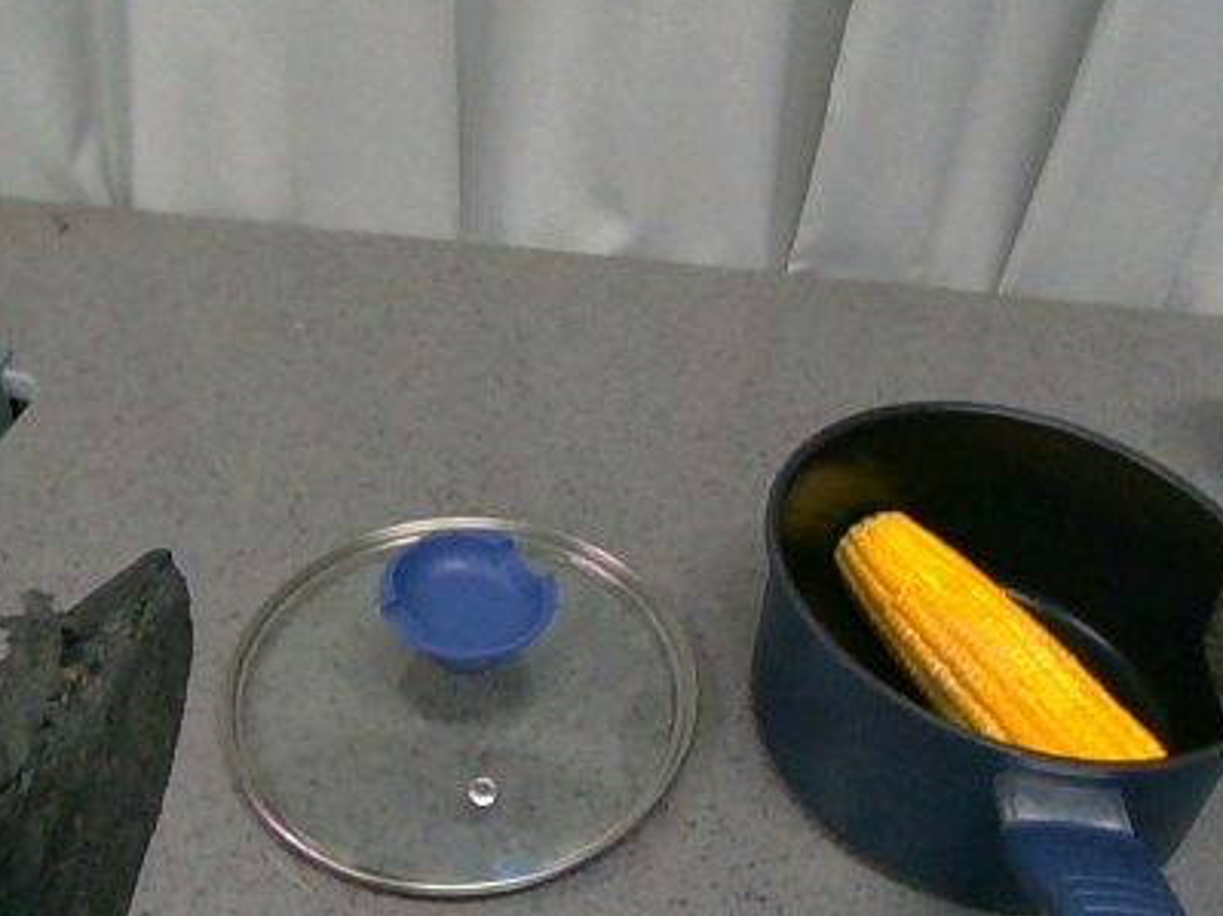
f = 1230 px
With the gripper fingers opening to 0.4 meters, is the lid at (x=418, y=773) narrow enough to fit between them? Answer yes or no.
yes
Which horizontal direction in the frame leads the pot at (x=1092, y=534) to the lid at (x=418, y=773)?
left
Which way, left or right, should the corn at (x=979, y=657) be dragged across the image to reach the lid at (x=418, y=773)?
left
In the photo, compared with the pot at (x=1092, y=534), is the lid at (x=418, y=773) down or up?
down
